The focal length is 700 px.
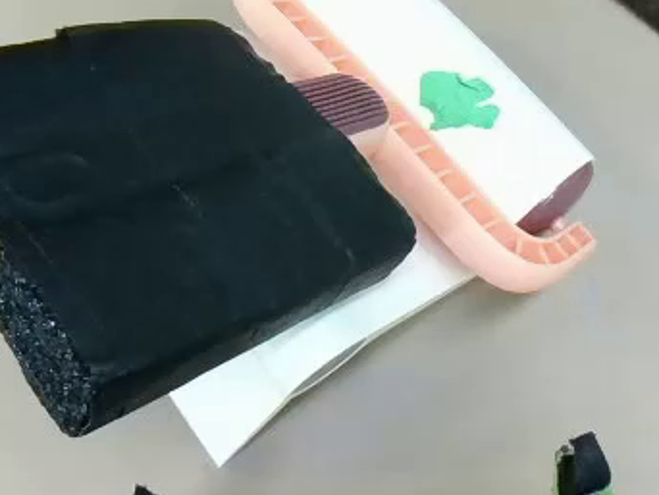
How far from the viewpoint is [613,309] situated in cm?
25.0

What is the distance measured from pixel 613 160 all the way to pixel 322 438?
0.508 ft

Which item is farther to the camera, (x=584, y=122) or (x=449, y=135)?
(x=584, y=122)

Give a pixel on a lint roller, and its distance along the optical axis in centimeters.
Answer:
(397, 26), 20.2 centimeters

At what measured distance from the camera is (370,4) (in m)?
0.204

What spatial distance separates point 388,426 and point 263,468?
0.152 ft

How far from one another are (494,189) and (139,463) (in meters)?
0.153

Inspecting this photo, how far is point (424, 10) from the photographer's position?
203 millimetres

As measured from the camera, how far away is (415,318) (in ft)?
0.808

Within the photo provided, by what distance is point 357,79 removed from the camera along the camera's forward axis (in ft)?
0.618

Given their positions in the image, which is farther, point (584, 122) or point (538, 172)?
point (584, 122)

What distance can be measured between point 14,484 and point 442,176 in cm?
18.7

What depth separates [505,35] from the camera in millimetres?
271

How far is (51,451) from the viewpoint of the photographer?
23.3cm

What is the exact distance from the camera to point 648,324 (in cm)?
24.9

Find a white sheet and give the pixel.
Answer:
(291, 378)

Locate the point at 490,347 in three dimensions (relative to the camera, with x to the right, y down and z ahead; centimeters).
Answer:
(5.8, 3.6, 24.6)

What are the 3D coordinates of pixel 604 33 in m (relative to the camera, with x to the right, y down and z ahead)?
(0.118, -0.090, 0.273)
